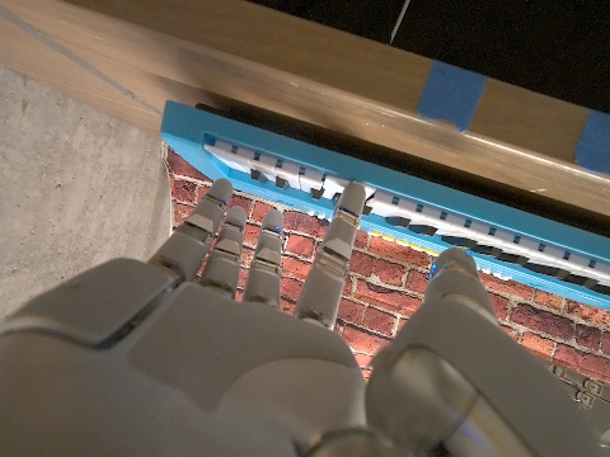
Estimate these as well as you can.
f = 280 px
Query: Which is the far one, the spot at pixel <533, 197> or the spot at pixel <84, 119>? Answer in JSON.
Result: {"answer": "spot at pixel <84, 119>"}
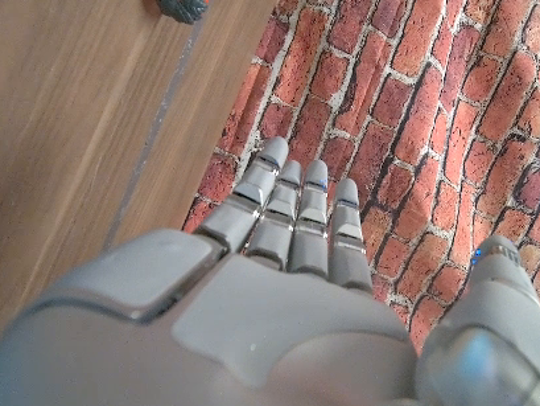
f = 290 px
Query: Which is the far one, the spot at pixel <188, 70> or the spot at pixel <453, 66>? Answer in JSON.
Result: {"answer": "spot at pixel <453, 66>"}
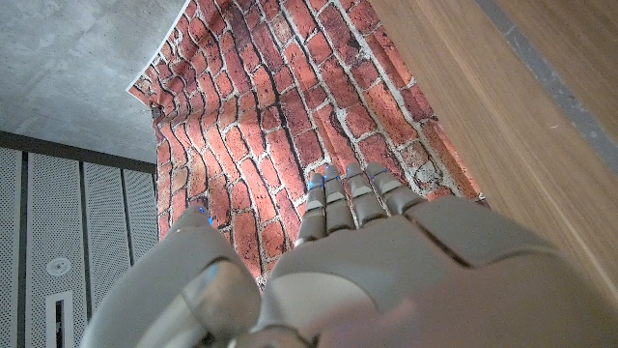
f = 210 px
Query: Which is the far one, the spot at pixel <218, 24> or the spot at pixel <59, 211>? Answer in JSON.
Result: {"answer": "spot at pixel <59, 211>"}
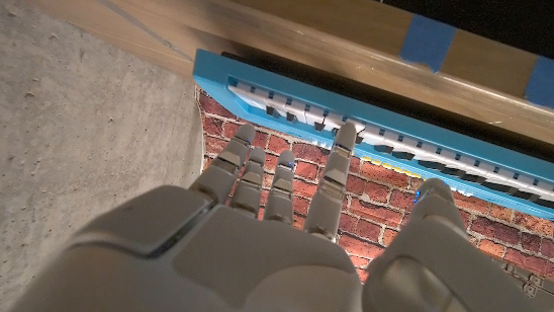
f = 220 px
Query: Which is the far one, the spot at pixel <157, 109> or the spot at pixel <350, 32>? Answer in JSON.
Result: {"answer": "spot at pixel <157, 109>"}
